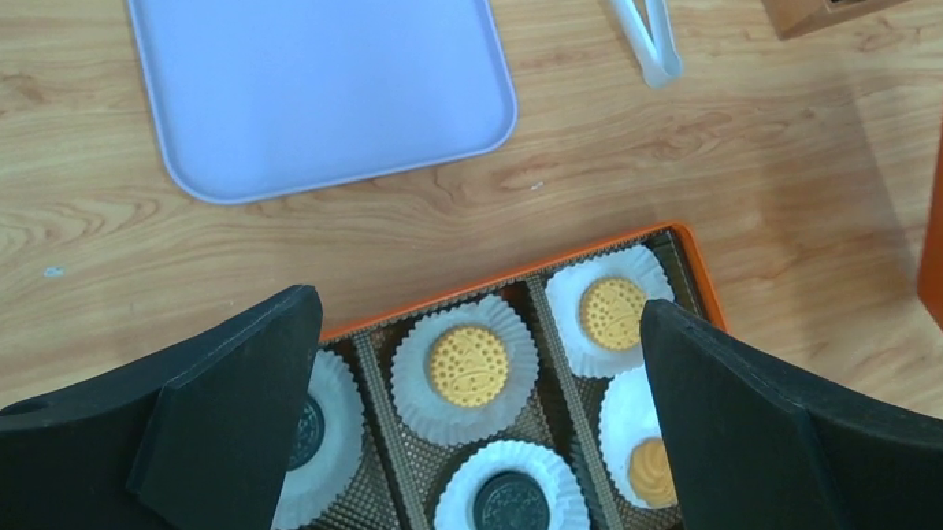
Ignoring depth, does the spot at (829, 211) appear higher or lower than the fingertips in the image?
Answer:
higher
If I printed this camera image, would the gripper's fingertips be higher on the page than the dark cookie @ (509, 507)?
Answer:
yes
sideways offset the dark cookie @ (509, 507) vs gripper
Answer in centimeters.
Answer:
2 to the right
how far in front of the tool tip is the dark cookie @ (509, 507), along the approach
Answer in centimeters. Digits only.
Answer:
2
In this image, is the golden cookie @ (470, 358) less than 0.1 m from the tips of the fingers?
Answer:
no
